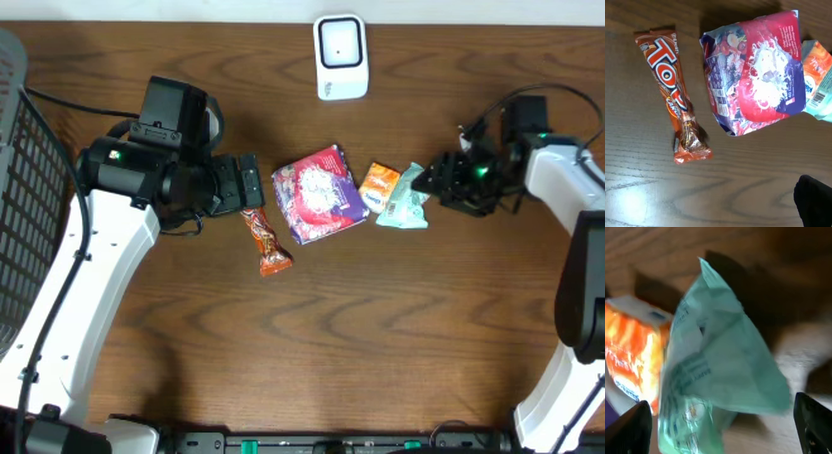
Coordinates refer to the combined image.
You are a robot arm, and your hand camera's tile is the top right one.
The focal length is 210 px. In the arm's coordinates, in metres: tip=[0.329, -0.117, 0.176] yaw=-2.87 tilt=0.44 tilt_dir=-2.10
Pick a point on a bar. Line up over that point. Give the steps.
Bar: pixel (673, 94)
Going straight down, the gripper lands at: (650, 118)
Gap right in the picture ≈ 0.024 m
Gap up in the picture ≈ 0.033 m
Picture right, in the arm's axes = (cos(yaw), sin(yaw)) = (cos(-2.87), sin(-2.87)) = (-0.963, -0.268)
Picture up, in the arm's axes = (-sin(yaw), cos(yaw)) = (0.268, -0.963)
Move = gap right × picture right + gap up × picture up = 0.024 × (-0.963, -0.268) + 0.033 × (0.268, -0.963) = (-0.014, -0.038) m
New position = tip + move = (0.329, -0.117) + (-0.014, -0.038) = (0.315, -0.155) m
Distance to move = √((-0.014)² + (-0.038)²) = 0.040 m
Lined up before moving (within 0.02 m)? 0.040 ≥ 0.02, so no
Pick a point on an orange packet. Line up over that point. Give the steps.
Orange packet: pixel (816, 69)
Going straight down, the gripper lands at: (650, 118)
Gap right in the picture ≈ 0.236 m
Gap up in the picture ≈ 0.068 m
Picture right, in the arm's axes = (cos(yaw), sin(yaw)) = (cos(-2.87), sin(-2.87)) = (-0.963, -0.268)
Picture up, in the arm's axes = (-sin(yaw), cos(yaw)) = (0.268, -0.963)
Move = gap right × picture right + gap up × picture up = 0.236 × (-0.963, -0.268) + 0.068 × (0.268, -0.963) = (-0.209, -0.129) m
New position = tip + move = (0.329, -0.117) + (-0.209, -0.129) = (0.120, -0.246) m
Distance to move = √((-0.209)² + (-0.129)²) = 0.246 m
Lined up before moving (within 0.02 m)? 0.246 ≥ 0.02, so no
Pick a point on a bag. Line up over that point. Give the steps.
Bag: pixel (755, 75)
Going straight down, the gripper lands at: (650, 118)
Gap right in the picture ≈ 0.111 m
Gap up in the picture ≈ 0.056 m
Picture right, in the arm's axes = (cos(yaw), sin(yaw)) = (cos(-2.87), sin(-2.87)) = (-0.963, -0.268)
Picture up, in the arm's axes = (-sin(yaw), cos(yaw)) = (0.268, -0.963)
Move = gap right × picture right + gap up × picture up = 0.111 × (-0.963, -0.268) + 0.056 × (0.268, -0.963) = (-0.092, -0.084) m
New position = tip + move = (0.329, -0.117) + (-0.092, -0.084) = (0.237, -0.201) m
Distance to move = √((-0.092)² + (-0.084)²) = 0.125 m
Lined up before moving (within 0.02 m)? 0.125 ≥ 0.02, so no
